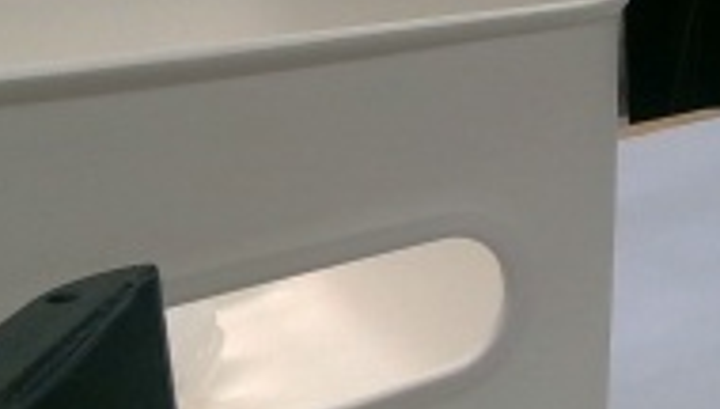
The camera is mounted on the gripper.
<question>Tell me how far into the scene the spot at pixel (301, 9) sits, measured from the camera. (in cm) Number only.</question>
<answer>33.1</answer>
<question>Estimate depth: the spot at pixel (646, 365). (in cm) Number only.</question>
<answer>30.3</answer>
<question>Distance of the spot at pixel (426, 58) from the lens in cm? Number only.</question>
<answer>13.0</answer>
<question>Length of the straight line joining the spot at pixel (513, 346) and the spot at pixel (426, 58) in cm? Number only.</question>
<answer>6.0</answer>
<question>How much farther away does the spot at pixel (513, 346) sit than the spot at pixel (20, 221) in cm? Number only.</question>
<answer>4.3</answer>
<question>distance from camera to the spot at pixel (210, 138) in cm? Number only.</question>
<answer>11.9</answer>
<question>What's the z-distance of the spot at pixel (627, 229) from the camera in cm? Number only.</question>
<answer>44.0</answer>
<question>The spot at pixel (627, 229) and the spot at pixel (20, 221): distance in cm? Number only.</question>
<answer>37.9</answer>
